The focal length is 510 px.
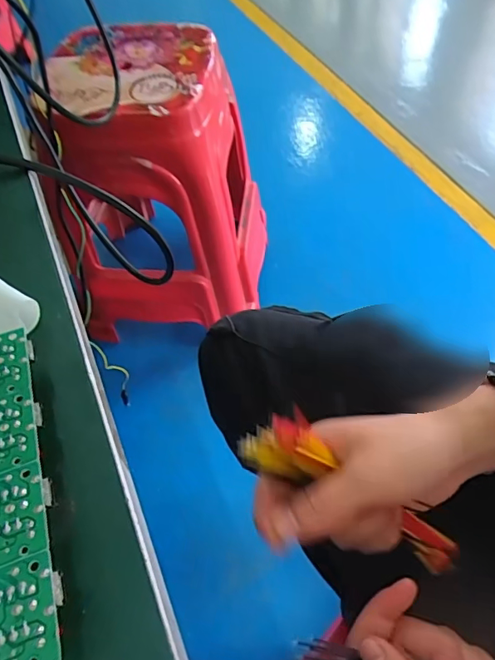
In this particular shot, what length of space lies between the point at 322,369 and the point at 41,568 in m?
0.326

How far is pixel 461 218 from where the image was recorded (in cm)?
125.3

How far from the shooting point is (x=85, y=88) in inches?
30.66

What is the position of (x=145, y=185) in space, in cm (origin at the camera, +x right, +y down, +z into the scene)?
(-16.1, -22.8, 80.6)

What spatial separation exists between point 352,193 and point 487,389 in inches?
50.38

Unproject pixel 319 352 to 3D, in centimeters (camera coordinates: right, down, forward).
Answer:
(6.1, 1.9, 43.4)

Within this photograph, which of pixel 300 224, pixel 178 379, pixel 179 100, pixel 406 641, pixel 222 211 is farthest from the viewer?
pixel 300 224

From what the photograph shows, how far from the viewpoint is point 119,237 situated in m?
1.309

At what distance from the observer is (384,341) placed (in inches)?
16.34

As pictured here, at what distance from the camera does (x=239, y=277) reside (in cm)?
101.4

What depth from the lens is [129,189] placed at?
2.701ft

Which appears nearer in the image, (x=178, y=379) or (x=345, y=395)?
(x=345, y=395)

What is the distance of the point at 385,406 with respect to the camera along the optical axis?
42.0 cm

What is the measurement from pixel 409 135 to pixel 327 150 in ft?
0.811

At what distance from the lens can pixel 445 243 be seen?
4.123ft

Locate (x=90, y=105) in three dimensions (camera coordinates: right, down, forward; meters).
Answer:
(-0.236, -0.337, 0.762)

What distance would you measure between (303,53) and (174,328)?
127.7 centimetres

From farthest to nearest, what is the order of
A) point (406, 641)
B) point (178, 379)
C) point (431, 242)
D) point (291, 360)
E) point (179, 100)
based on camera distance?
point (431, 242)
point (178, 379)
point (179, 100)
point (291, 360)
point (406, 641)

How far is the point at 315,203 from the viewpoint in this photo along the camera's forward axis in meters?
1.540

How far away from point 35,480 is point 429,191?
53.46 inches

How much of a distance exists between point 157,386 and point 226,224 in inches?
13.97

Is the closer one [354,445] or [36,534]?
[36,534]

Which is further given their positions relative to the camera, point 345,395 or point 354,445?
point 345,395
